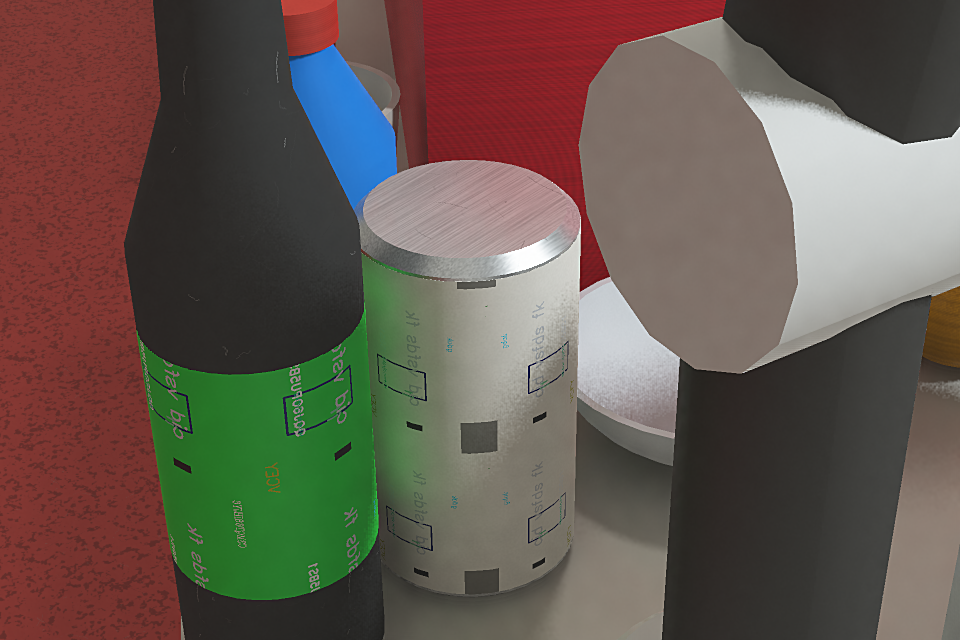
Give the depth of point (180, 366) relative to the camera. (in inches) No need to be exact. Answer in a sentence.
Looking through the camera, point (180, 366) is about 16 inches away.

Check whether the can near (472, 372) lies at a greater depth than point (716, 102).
Yep

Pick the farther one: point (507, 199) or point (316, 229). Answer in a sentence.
Given point (507, 199) and point (316, 229), the farther one from the lens is point (507, 199).

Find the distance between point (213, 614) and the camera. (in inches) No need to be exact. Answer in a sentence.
In camera coordinates, point (213, 614) has a depth of 18 inches.

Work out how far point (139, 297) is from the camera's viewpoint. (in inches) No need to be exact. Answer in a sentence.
The camera sees point (139, 297) at a depth of 16 inches.

